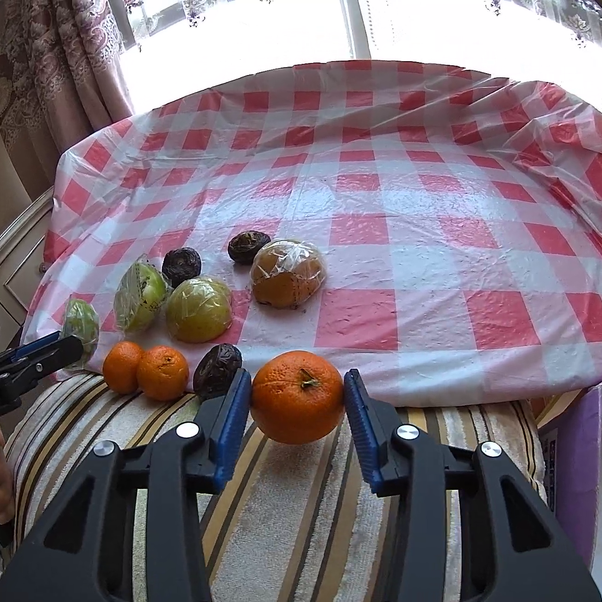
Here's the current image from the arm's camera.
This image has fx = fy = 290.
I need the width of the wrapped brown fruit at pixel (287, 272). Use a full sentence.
Side to side, the width of the wrapped brown fruit at pixel (287, 272) is about 0.059 m.
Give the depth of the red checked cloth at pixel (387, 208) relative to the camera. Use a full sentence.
The range from the camera to the red checked cloth at pixel (387, 208) is 0.288 m.
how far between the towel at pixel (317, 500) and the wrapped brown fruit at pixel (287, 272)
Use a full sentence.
The 3D distance between the towel at pixel (317, 500) and the wrapped brown fruit at pixel (287, 272) comes to 0.150 m.
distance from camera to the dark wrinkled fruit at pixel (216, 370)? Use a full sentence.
The depth of the dark wrinkled fruit at pixel (216, 370) is 0.161 m.
